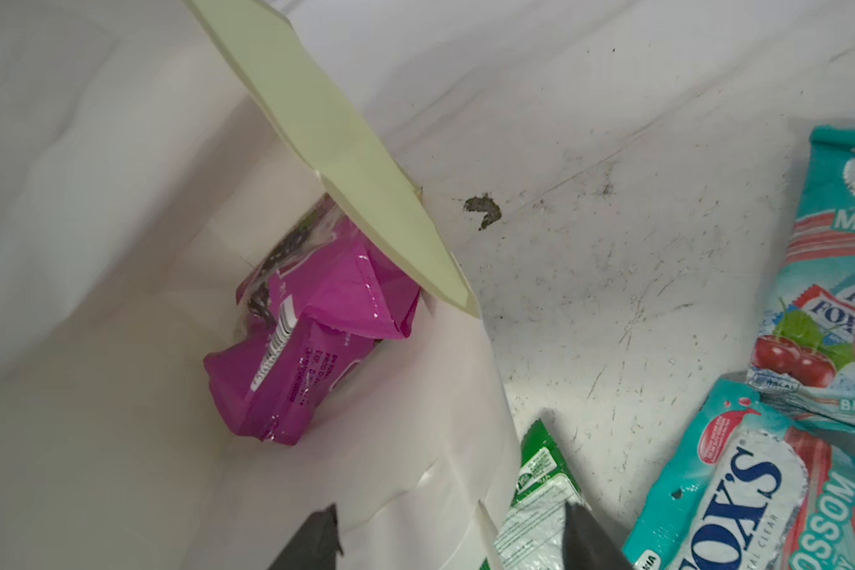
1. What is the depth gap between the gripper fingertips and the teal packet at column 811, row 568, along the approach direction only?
Approx. 5.2 centimeters.
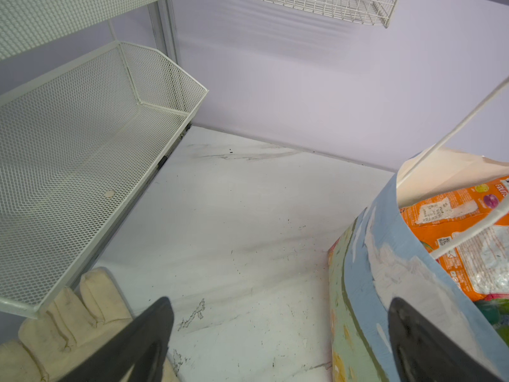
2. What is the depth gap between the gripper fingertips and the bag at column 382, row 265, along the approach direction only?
Approx. 6.2 centimeters.
